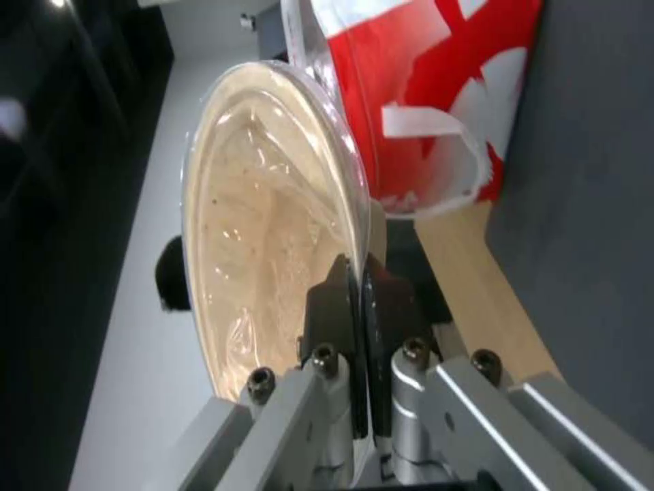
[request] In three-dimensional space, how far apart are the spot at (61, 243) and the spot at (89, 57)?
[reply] ~1.74m
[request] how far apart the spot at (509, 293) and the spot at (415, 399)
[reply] ~0.55m
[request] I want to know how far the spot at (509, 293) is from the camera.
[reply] ~0.56m
